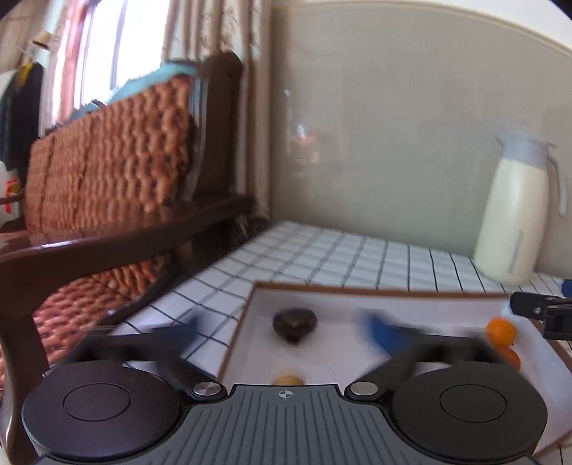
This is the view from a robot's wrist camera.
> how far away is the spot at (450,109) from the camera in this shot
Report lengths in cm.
~42.2 cm.
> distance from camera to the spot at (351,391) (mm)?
~60 mm.
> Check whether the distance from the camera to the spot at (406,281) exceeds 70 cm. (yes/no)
No.
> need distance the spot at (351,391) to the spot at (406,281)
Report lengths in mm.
~362 mm.
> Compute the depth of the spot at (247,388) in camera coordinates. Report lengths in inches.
~2.4 in.
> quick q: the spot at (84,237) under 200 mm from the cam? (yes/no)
No.
